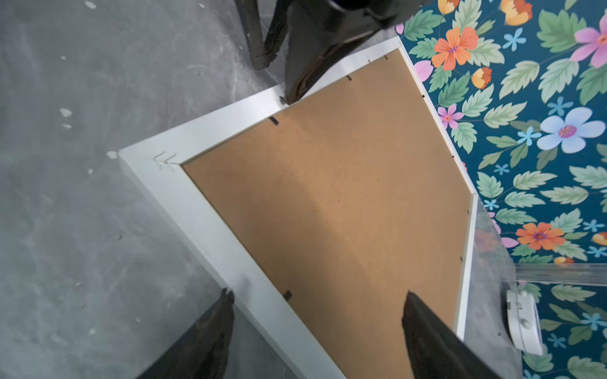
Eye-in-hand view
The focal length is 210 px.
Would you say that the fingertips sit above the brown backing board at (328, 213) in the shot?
No.
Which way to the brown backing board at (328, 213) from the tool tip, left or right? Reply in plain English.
To reach the brown backing board at (328, 213), the hand has to go right.
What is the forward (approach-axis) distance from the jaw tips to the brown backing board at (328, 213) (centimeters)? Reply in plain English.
The along-axis distance from the fingertips to the brown backing board at (328, 213) works out to 9 centimeters.
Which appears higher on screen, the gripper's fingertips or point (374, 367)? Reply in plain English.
In the image, the gripper's fingertips appear higher than point (374, 367).
